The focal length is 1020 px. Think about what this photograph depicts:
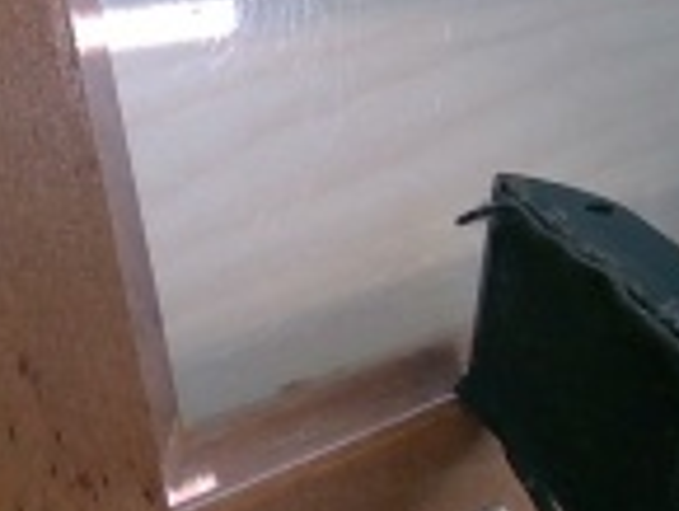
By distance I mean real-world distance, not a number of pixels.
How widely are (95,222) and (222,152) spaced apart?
11.1 cm

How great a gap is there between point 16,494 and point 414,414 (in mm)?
41

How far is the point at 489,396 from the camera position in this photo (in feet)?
0.337

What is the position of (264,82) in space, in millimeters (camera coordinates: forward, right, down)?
(199, -15, -34)

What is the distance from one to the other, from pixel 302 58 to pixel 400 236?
0.042m

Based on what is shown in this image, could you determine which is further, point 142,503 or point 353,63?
point 353,63

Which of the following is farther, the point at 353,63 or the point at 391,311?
the point at 353,63

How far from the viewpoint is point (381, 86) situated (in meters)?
0.218

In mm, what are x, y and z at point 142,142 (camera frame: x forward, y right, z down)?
(175, -34, -20)

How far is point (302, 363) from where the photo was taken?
17.2 cm

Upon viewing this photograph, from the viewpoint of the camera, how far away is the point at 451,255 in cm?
20.5

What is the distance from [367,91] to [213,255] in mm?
60

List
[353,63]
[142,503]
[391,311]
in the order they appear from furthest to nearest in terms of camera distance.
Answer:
[353,63], [391,311], [142,503]

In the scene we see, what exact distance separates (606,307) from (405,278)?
0.109 metres

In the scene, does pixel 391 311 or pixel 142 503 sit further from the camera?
pixel 391 311

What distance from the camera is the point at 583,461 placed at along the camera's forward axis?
90 mm

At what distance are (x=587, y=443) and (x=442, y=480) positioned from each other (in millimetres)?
15

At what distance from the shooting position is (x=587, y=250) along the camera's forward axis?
3.54 inches

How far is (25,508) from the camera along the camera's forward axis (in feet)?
0.237

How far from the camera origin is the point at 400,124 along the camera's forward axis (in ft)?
0.706

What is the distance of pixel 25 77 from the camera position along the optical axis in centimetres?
7.3

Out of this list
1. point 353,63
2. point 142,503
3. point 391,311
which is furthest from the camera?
point 353,63

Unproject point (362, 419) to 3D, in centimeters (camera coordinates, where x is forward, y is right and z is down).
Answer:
(9.9, 0.2, 1.5)
